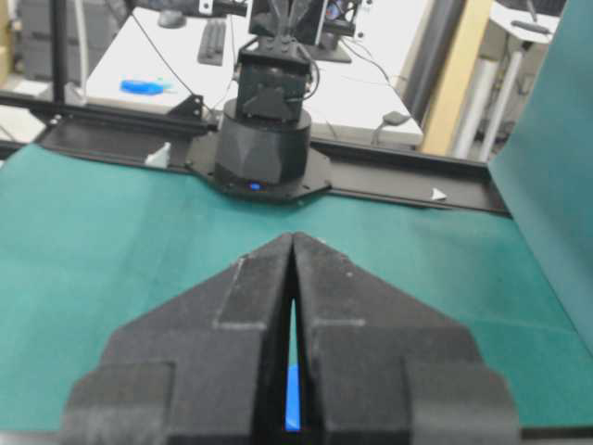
Between the point at (x=168, y=95) and the point at (x=553, y=358), which is nearer the lens?

the point at (x=553, y=358)

What depth would a depth sensor at the camera report for the point at (x=160, y=262)? Roughly is fine.

0.66 meters

Could you tell me how far apart the point at (x=372, y=211) and the point at (x=168, y=95) really are? Roughly is fine.

0.53 meters

Estimate the extra distance from the camera to the point at (x=353, y=96) compared with the point at (x=372, y=211). Roughly is fine.

0.50 meters

Please estimate how far the point at (x=560, y=49) lies from the point at (x=119, y=222). Roughly is fine.

0.57 meters

Depth to the point at (x=560, y=49), please. Roughly is fine.

0.73 meters

How far apart, point to point, are the point at (x=160, y=262) and the point at (x=553, y=358)? Roughly is fine.

0.42 meters

